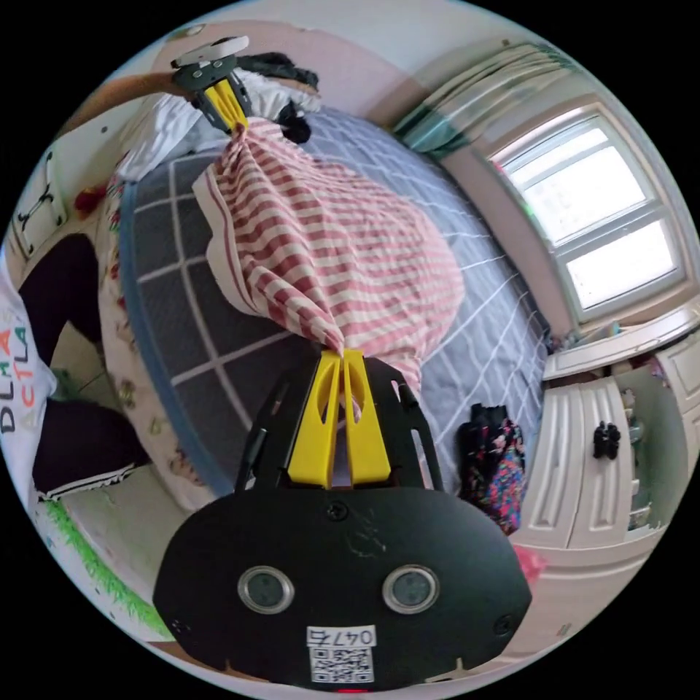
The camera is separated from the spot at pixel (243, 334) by 0.268 m.
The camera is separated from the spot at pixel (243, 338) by 0.267 m.
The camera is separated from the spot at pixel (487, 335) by 0.659 m.
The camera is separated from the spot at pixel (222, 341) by 0.249 m.
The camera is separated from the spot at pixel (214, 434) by 0.215 m.
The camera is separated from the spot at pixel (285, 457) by 0.063 m.
